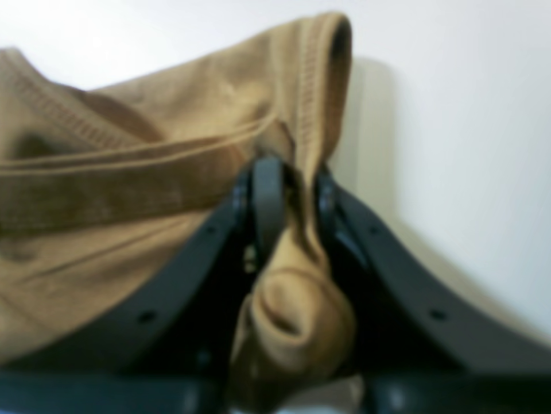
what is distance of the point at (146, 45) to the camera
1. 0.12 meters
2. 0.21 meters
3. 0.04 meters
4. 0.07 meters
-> 1.
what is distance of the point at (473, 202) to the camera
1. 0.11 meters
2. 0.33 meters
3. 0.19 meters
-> 1.
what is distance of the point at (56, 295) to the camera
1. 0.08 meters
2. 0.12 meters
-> 2.
